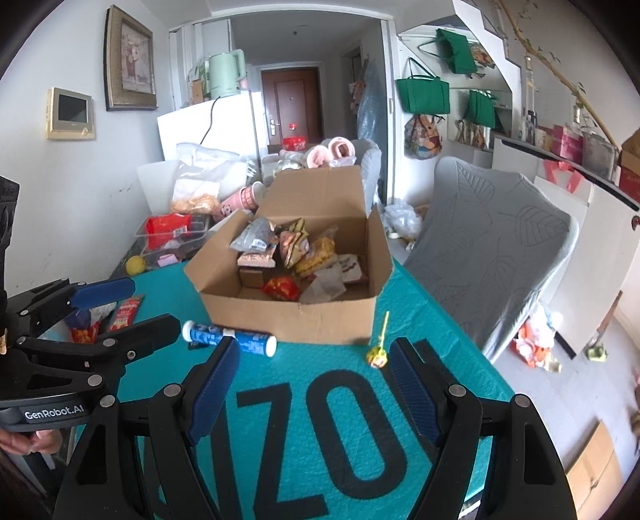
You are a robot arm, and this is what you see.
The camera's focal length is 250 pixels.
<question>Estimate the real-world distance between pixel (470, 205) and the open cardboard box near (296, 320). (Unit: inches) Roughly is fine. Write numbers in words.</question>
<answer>twenty inches</answer>
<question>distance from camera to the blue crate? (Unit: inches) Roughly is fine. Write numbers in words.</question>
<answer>not found</answer>
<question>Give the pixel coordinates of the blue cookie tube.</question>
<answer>(253, 343)</answer>
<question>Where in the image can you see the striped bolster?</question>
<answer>can't see any striped bolster</answer>
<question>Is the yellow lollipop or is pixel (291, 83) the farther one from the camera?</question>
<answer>pixel (291, 83)</answer>
